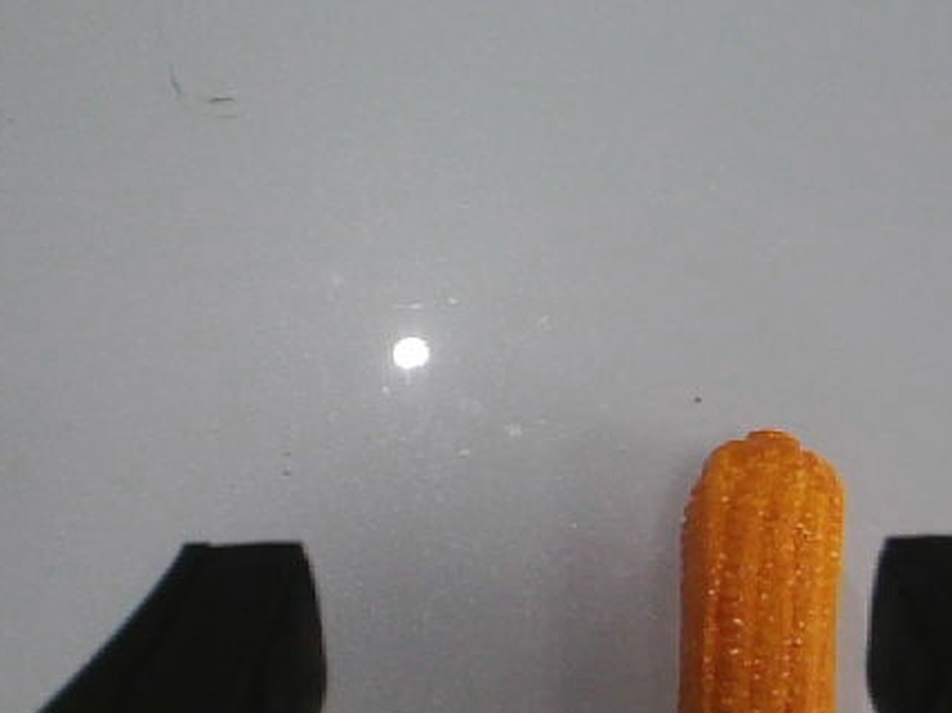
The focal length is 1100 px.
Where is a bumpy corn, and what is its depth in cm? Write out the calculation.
Position in the image: (763, 539)
Endpoints: (683, 658), (835, 660)
Size in pixels = √((835 − 683)² + (660 − 658)²) = 152 px
Real size ≈ 4.0 cm
Depth = focal length × real size / size in pixels = 1100 × 4.0 / 152 = 28.9 cm
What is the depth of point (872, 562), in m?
0.350
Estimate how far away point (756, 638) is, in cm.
29.2
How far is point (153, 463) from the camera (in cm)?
36.9
